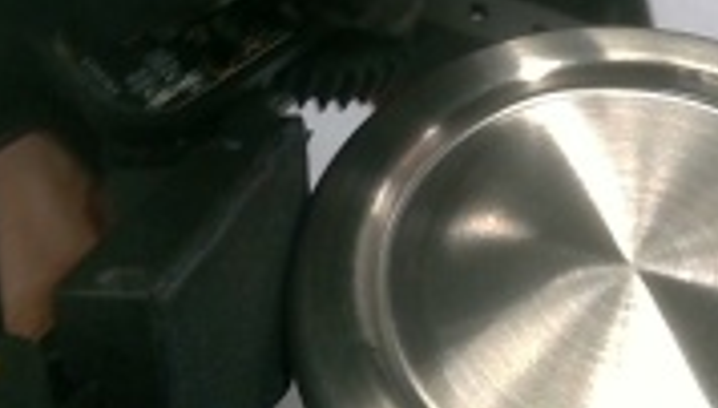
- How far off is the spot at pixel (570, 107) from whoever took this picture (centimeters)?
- 8.5 centimeters, roughly.
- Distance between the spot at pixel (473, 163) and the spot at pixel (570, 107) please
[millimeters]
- That's roughly 12 millimeters.
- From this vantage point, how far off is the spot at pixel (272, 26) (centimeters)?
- About 11.4 centimeters from the camera.
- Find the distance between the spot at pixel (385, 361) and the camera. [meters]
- Around 0.074 meters.
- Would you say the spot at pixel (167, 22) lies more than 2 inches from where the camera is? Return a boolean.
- True
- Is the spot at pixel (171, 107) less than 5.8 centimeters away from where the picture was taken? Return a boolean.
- False
